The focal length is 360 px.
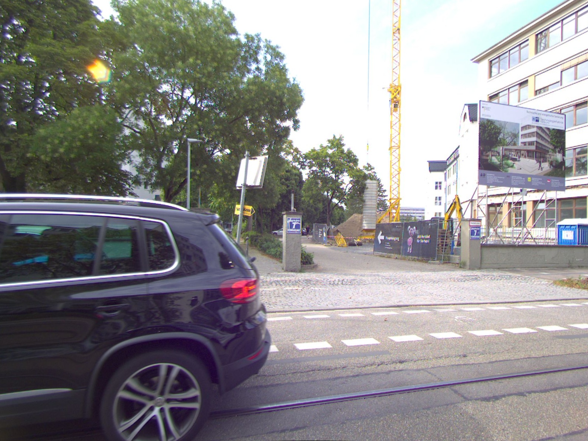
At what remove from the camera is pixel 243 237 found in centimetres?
287

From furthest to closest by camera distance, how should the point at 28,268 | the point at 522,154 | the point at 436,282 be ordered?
1. the point at 522,154
2. the point at 436,282
3. the point at 28,268

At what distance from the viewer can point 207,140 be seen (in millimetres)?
16356

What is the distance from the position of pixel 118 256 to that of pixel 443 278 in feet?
35.5

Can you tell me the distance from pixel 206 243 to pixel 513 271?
13.6m

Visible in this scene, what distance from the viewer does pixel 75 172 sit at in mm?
18884

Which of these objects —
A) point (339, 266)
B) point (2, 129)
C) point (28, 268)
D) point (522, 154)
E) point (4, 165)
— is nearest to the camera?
point (28, 268)

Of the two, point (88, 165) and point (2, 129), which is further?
point (2, 129)

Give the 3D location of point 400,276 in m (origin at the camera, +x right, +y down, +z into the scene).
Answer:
(3.49, 1.75, 11.61)

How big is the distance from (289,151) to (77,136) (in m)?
28.8

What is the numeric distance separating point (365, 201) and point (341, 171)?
4.14 metres

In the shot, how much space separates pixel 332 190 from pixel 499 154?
2745 cm

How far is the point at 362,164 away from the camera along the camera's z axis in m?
40.8

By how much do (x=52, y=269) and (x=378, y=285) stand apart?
846cm

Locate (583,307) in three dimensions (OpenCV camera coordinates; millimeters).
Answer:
(6231, 1789, 7424)

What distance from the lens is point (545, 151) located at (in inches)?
631

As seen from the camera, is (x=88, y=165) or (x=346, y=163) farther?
(x=346, y=163)

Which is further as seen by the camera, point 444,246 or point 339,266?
point 444,246

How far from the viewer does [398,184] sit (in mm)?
39689

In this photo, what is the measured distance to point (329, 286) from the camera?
964 cm

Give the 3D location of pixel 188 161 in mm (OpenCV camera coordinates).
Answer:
(-4991, -2715, 17624)

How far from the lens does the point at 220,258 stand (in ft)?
9.13

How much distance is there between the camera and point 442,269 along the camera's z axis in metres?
13.1
